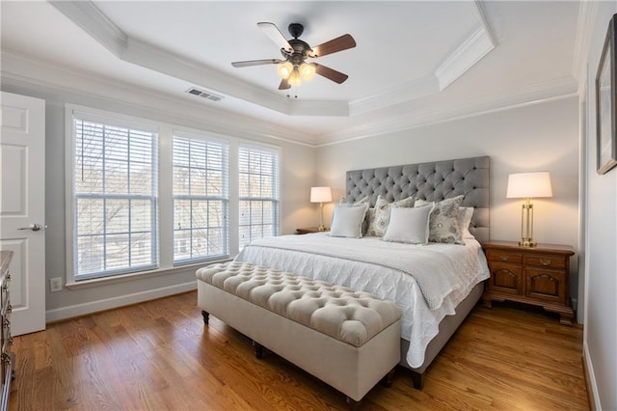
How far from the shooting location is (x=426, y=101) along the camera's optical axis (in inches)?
141

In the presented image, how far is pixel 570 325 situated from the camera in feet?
8.73

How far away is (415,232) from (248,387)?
2.04 metres

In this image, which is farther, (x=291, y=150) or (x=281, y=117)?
(x=291, y=150)

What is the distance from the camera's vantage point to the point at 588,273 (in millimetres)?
1975

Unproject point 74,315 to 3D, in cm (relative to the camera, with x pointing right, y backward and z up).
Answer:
(-241, -289, -114)

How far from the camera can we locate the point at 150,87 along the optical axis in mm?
3227

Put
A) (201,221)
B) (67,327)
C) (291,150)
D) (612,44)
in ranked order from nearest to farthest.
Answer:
(612,44) < (67,327) < (201,221) < (291,150)

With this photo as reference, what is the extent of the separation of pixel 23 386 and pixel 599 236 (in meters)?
3.53

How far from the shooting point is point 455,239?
2.92 m

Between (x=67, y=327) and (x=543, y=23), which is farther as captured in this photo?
(x=67, y=327)

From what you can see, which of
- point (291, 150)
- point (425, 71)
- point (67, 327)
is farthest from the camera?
point (291, 150)

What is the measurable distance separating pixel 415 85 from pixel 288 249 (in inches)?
99.6

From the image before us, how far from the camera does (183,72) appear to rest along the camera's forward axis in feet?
9.87

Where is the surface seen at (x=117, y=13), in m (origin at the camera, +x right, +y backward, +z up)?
(-1.52, -2.23, 1.52)

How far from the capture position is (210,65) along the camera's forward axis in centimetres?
305

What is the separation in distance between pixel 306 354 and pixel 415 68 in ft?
9.95

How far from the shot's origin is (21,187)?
98.8 inches

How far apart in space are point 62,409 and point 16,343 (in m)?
1.24

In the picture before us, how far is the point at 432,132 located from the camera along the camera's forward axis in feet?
13.0

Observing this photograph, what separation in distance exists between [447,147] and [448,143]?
0.17ft

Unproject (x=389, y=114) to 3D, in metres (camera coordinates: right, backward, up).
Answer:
(1.18, -4.08, 1.32)

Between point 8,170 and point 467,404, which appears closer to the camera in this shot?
point 467,404
